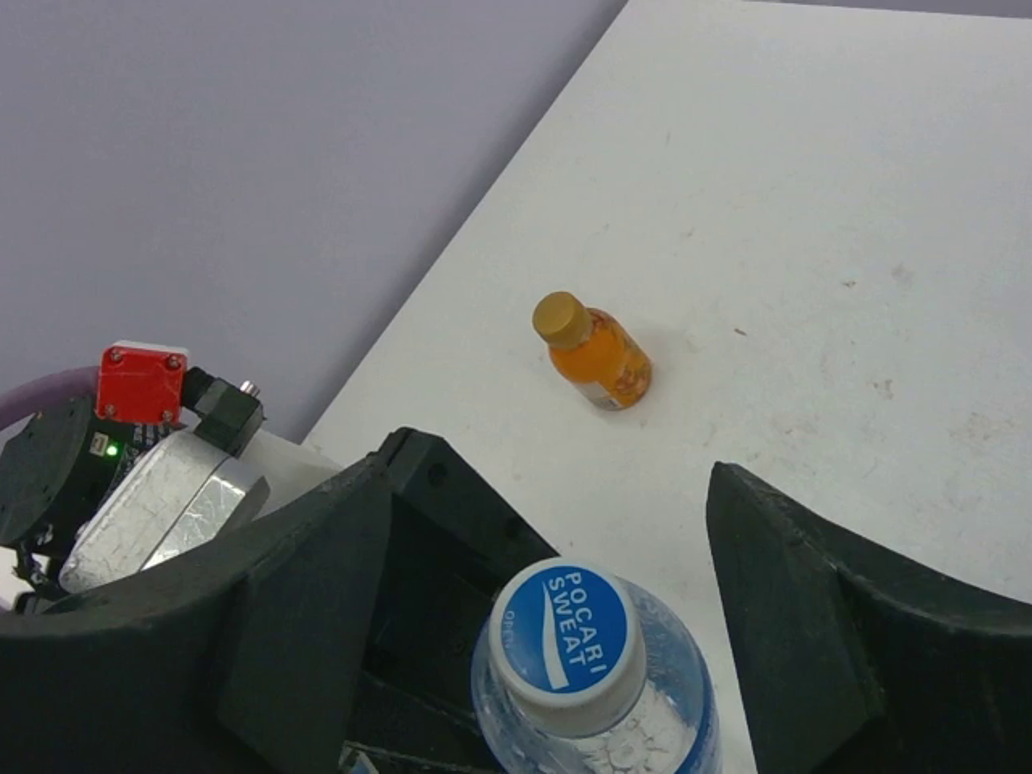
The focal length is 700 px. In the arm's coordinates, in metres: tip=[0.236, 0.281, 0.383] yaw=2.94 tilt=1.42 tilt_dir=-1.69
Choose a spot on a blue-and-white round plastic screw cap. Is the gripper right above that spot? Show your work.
Blue-and-white round plastic screw cap: at (566, 632)
Going straight down, the gripper lands at: (849, 680)
Gap right in the image ≈ -0.003 m
Gap up in the image ≈ -0.031 m, ignoring height (the point only appears above the landing spot because of the viewpoint)
Image right, in the arm's axes = (cos(yaw), sin(yaw)) = (cos(2.94), sin(2.94)) = (-0.980, 0.200)
Image up, in the arm's axes = (-sin(yaw), cos(yaw)) = (-0.200, -0.980)
Move = gap right × image right + gap up × image up = -0.003 × (-0.980, 0.200) + (-0.031) × (-0.200, -0.980) = (0.009, 0.030) m
New position = tip + move = (0.236, 0.281) + (0.009, 0.030) = (0.245, 0.311) m
Distance to move = √(0.009² + 0.030²) = 0.031 m
Lined up (within 0.02 m)? 0.031 ≥ 0.02, so no
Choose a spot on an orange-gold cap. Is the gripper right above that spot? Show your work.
Orange-gold cap: at (560, 315)
Going straight down, the gripper lands at: (849, 680)
Gap right in the image ≈ -0.140 m
Gap up in the image ≈ 0.255 m
Image right, in the arm's axes = (cos(yaw), sin(yaw)) = (cos(2.94), sin(2.94)) = (-0.980, 0.200)
Image up, in the arm's axes = (-sin(yaw), cos(yaw)) = (-0.200, -0.980)
Move = gap right × image right + gap up × image up = -0.140 × (-0.980, 0.200) + 0.255 × (-0.200, -0.980) = (0.086, -0.278) m
New position = tip + move = (0.236, 0.281) + (0.086, -0.278) = (0.322, 0.003) m
Distance to move = √(0.086² + (-0.278)²) = 0.291 m
Lined up (within 0.02 m)? 0.291 ≥ 0.02, so no
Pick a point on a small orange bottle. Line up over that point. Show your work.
Small orange bottle: at (594, 352)
Going straight down, the gripper lands at: (849, 680)
Gap right in the image ≈ -0.130 m
Gap up in the image ≈ 0.240 m
Image right, in the arm's axes = (cos(yaw), sin(yaw)) = (cos(2.94), sin(2.94)) = (-0.980, 0.200)
Image up, in the arm's axes = (-sin(yaw), cos(yaw)) = (-0.200, -0.980)
Move = gap right × image right + gap up × image up = -0.130 × (-0.980, 0.200) + 0.240 × (-0.200, -0.980) = (0.079, -0.261) m
New position = tip + move = (0.236, 0.281) + (0.079, -0.261) = (0.315, 0.020) m
Distance to move = √(0.079² + (-0.261)²) = 0.273 m
Lined up before moving (within 0.02 m)? 0.273 ≥ 0.02, so no
